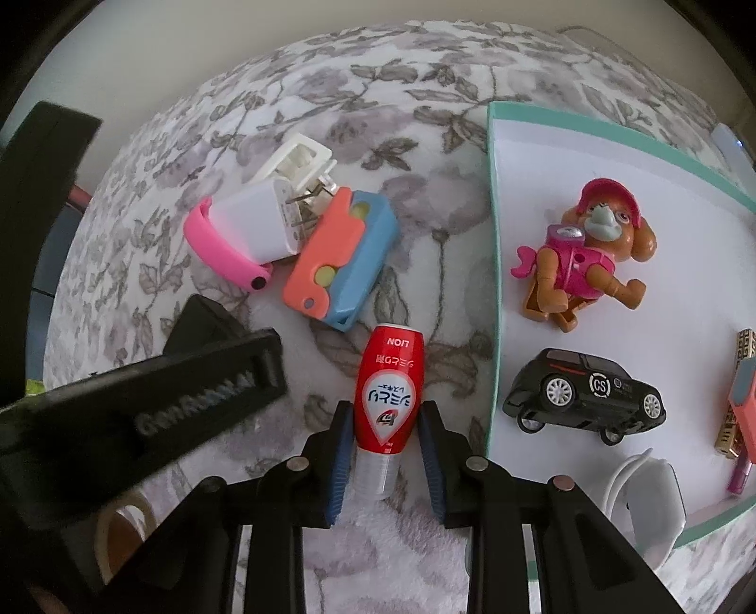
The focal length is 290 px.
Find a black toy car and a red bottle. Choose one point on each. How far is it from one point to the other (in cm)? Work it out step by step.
Black toy car: at (565, 388), depth ≈ 8.3 cm
Red bottle: at (392, 367), depth ≈ 11.1 cm
Difference across the image ≈ 5.8 cm
Depth difference = 11.1 - 8.3 = 2.8 cm
Straight-line distance = √(difference across the image² + depth difference²) = √(5.8² + 2.8²) = 6.4 cm
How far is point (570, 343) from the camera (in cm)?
11.3
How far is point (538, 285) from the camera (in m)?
0.102
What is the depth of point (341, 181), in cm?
16.4
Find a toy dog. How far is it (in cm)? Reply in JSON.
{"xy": [605, 231], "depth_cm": 8.8}
